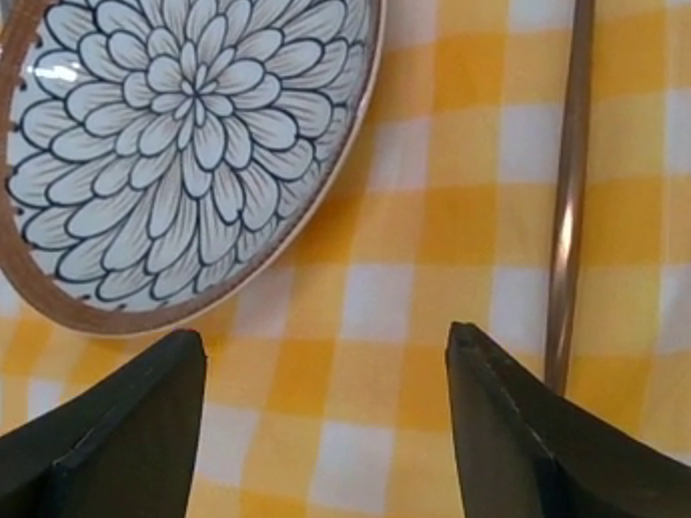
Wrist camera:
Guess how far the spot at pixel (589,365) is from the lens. 8.8 in.
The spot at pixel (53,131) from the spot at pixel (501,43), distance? 8.1 in.
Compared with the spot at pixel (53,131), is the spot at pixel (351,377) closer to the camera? Yes.
